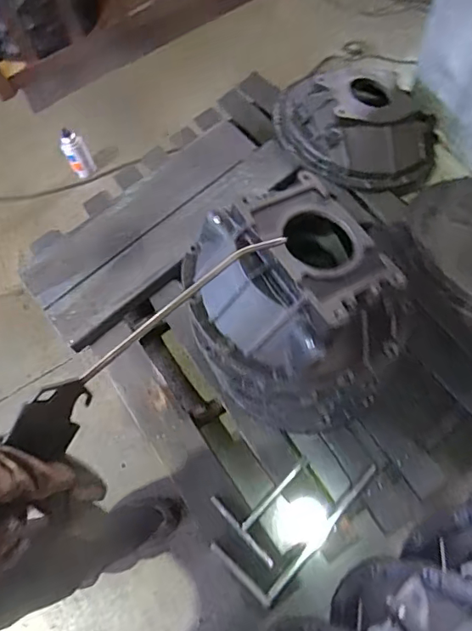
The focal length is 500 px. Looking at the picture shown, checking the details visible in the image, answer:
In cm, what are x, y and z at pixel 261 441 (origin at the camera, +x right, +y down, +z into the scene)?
(5.4, 26.4, 103.6)

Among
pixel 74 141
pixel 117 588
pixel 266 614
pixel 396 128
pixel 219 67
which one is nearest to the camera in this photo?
pixel 266 614

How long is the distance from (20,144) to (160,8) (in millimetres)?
602

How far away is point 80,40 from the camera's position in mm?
1448

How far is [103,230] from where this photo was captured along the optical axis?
1251 mm

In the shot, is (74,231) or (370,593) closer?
(370,593)

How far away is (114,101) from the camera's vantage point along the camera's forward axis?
1614mm

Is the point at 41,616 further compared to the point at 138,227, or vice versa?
the point at 138,227

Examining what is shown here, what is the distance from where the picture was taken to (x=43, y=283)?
3.937 feet

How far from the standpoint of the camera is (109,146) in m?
1.579

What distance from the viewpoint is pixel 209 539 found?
3.264 feet

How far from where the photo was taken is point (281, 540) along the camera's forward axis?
40.78 inches

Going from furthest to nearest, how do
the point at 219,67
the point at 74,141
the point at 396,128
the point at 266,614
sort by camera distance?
the point at 219,67 > the point at 74,141 > the point at 396,128 > the point at 266,614

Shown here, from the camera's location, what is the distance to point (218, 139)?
1.299m

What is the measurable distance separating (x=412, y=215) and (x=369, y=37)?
65.4 centimetres

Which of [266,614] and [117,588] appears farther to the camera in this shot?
[117,588]

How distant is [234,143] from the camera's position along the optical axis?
50.43 inches

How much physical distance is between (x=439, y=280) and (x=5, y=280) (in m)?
1.093

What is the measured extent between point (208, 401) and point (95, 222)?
0.539 meters

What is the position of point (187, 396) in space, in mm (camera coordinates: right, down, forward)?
(-119, 198, 1210)

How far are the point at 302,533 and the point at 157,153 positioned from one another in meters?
1.023

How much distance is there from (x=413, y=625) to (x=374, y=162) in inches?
36.59

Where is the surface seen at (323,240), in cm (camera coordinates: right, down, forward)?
(14.5, -12.4, 81.9)
